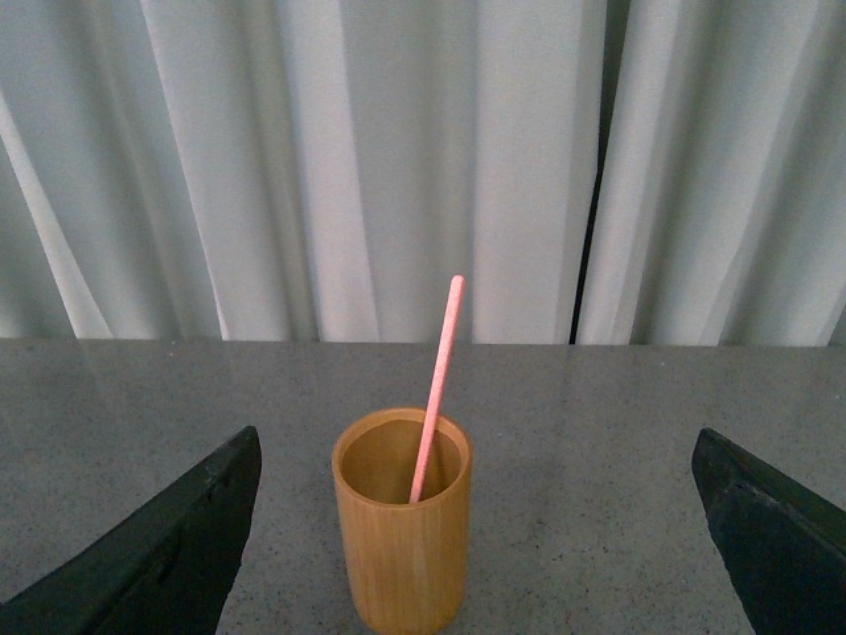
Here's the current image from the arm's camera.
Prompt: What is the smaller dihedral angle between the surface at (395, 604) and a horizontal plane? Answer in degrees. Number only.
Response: 87

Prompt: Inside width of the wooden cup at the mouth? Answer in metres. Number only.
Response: 0.071

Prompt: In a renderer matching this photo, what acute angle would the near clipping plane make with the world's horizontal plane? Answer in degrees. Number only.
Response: 61

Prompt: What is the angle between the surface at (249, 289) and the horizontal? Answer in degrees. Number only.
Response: 85

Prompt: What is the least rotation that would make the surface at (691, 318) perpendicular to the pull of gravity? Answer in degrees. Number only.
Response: 88

